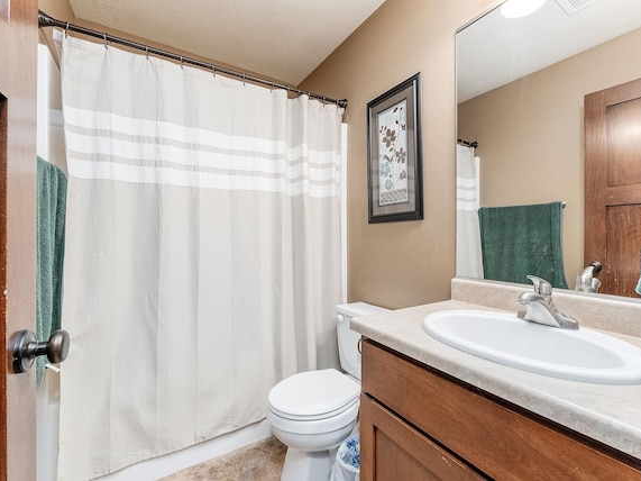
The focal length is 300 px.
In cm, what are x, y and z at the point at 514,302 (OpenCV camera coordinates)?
(68, 22, 102)

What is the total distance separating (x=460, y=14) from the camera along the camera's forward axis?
4.02ft

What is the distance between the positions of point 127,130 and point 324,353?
5.19ft

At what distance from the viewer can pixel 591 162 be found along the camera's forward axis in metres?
0.88

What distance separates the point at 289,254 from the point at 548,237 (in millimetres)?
1238

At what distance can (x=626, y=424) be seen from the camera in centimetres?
41

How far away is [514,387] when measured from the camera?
526 millimetres

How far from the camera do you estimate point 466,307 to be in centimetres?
111

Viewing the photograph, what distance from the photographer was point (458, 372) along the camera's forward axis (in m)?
0.62

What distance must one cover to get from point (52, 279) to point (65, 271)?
113mm

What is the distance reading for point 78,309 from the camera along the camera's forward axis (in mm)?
1318

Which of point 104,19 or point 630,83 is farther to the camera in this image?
point 104,19

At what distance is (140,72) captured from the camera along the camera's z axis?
1439mm

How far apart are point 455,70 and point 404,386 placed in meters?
1.24

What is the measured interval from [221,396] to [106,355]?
570 millimetres

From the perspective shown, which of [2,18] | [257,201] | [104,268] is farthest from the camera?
[257,201]

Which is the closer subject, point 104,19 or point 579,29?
point 579,29

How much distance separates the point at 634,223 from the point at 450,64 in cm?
91

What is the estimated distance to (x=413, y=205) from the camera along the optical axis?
1.45 meters

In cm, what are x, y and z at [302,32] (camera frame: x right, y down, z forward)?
(-10, -126, 183)

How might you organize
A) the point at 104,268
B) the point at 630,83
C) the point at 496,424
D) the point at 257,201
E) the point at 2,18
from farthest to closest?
the point at 257,201 → the point at 104,268 → the point at 630,83 → the point at 496,424 → the point at 2,18

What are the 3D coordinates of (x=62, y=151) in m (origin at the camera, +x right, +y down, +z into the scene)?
(-1.11, -0.39, 1.37)

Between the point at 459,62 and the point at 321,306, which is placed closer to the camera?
the point at 459,62
